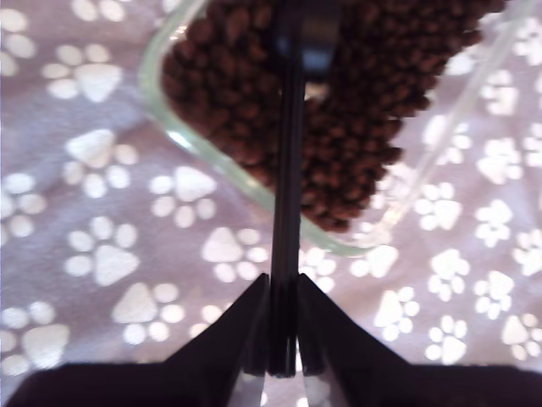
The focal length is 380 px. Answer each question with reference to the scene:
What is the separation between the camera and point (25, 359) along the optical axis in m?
0.173

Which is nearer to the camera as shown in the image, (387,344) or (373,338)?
(373,338)

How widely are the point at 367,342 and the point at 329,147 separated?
10.3 cm

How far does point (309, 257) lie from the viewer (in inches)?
8.48

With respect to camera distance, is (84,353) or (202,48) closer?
(202,48)

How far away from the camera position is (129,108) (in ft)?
0.600

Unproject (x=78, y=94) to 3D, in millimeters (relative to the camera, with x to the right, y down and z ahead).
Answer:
(-90, -50, 175)

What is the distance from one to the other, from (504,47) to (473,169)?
0.279 feet

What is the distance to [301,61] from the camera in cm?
14.9

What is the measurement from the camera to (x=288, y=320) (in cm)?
11.2

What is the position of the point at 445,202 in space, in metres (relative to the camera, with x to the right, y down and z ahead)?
(0.107, -0.002, 0.244)

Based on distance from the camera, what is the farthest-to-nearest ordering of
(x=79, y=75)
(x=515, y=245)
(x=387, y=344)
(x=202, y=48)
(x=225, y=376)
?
1. (x=515, y=245)
2. (x=387, y=344)
3. (x=79, y=75)
4. (x=202, y=48)
5. (x=225, y=376)

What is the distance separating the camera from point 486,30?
251 millimetres

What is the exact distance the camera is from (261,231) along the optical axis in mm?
206

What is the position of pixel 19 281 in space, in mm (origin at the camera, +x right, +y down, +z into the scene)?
(-115, 34, 171)

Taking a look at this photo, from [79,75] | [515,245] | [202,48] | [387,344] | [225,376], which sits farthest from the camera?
[515,245]

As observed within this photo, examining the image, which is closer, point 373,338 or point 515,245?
point 373,338

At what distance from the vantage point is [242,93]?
6.19 inches

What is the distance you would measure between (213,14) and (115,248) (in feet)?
0.371

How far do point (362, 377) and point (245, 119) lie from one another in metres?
0.115

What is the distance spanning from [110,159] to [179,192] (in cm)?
3.5

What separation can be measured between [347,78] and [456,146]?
0.351 feet

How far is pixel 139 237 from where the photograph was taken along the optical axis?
0.187 m
